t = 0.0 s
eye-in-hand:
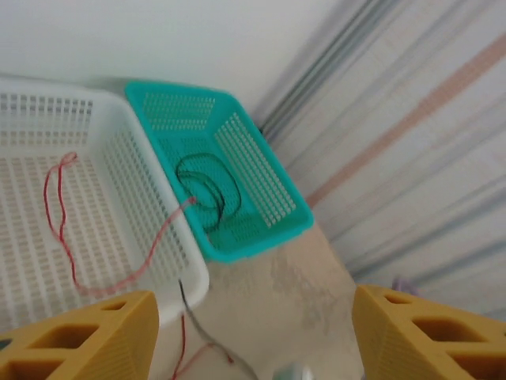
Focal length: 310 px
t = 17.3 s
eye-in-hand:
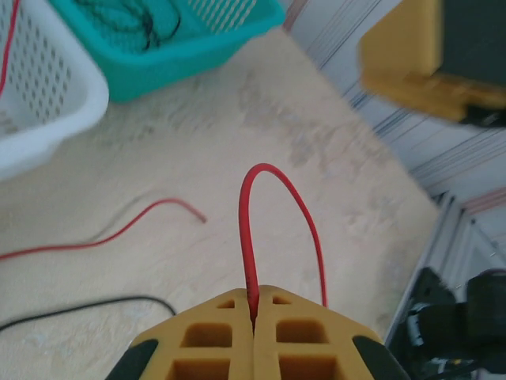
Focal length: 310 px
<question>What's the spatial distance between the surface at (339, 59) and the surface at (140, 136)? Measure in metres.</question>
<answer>0.450m</answer>
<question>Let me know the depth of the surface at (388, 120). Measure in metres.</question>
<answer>0.611m</answer>
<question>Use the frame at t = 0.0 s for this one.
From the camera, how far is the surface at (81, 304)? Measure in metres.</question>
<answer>0.378m</answer>
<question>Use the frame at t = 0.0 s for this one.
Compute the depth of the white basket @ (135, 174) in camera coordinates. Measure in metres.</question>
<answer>0.462m</answer>
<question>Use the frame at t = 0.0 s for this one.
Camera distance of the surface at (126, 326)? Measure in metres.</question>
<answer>0.074m</answer>
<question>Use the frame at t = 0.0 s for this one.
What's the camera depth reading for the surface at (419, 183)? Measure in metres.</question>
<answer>0.667m</answer>
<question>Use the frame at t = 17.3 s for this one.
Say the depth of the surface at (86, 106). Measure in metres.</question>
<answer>0.215m</answer>
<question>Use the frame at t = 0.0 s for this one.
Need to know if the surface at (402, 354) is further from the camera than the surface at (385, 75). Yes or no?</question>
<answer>No</answer>
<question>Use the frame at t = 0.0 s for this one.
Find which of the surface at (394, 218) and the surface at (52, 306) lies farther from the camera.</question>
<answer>The surface at (394, 218)</answer>
